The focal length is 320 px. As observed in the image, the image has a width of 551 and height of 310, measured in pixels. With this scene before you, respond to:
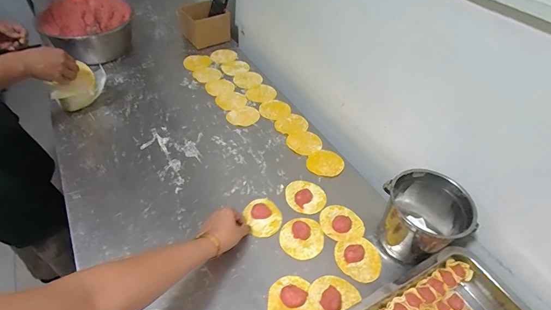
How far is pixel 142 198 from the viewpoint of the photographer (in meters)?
0.65

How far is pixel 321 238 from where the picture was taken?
627 millimetres

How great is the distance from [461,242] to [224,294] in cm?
43.7

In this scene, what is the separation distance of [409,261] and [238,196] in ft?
1.14

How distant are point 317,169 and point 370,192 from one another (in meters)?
0.12

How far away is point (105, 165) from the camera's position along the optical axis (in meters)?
0.69

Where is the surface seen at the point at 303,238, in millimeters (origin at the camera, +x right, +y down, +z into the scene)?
(53, 159, 622)

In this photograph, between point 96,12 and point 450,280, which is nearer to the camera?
point 450,280

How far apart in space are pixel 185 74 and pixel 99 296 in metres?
0.69

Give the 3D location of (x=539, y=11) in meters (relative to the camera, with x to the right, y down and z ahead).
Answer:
(0.307, -0.168, 0.389)

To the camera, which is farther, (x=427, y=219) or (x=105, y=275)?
(x=427, y=219)

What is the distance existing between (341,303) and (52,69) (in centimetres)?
74.0

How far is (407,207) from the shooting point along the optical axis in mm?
675

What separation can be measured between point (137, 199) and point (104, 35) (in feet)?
1.52

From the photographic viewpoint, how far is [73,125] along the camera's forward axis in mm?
776

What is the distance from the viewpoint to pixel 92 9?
78.9 cm

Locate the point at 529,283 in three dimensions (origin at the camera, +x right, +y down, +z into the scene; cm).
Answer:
(40.2, 20.3, 53.7)

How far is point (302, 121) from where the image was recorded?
826 mm

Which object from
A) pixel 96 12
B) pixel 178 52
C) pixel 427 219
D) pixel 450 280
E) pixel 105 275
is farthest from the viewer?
pixel 178 52

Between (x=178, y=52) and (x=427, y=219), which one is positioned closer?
(x=427, y=219)

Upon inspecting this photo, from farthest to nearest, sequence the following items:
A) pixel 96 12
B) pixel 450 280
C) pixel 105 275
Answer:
pixel 96 12
pixel 450 280
pixel 105 275

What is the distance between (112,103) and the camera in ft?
2.67

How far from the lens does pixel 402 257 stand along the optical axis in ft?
2.00
